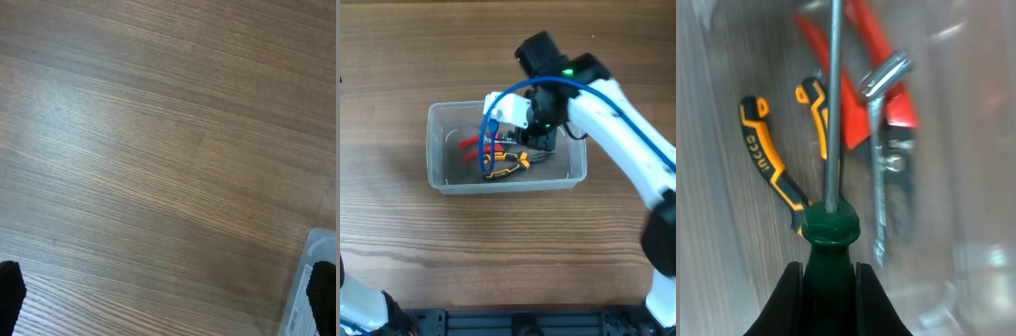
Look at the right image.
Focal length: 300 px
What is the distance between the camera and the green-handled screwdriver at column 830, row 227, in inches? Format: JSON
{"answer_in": 3.3}
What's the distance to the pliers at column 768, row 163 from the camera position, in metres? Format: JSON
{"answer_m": 0.193}
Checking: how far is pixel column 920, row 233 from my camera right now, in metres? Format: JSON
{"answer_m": 0.229}
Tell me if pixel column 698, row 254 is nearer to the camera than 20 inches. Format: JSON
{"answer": true}
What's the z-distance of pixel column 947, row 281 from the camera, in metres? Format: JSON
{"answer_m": 0.234}
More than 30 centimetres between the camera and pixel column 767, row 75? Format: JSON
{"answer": false}
